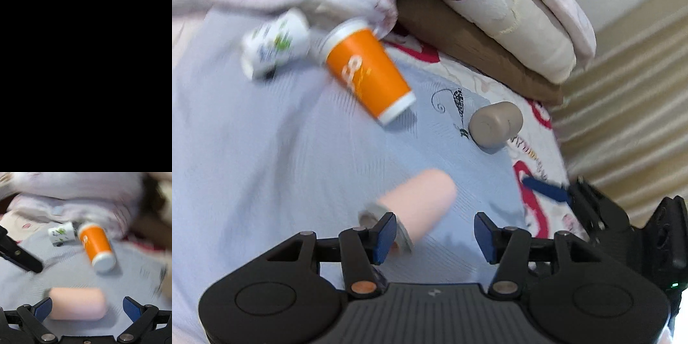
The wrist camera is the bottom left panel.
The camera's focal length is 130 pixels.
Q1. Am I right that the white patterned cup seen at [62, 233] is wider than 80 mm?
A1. nope

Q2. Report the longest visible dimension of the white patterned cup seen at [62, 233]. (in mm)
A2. Somewhere around 85 mm.

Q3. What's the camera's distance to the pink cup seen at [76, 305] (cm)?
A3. I'd say 21.3 cm.

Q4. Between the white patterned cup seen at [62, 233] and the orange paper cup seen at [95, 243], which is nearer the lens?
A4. The orange paper cup, it seems.

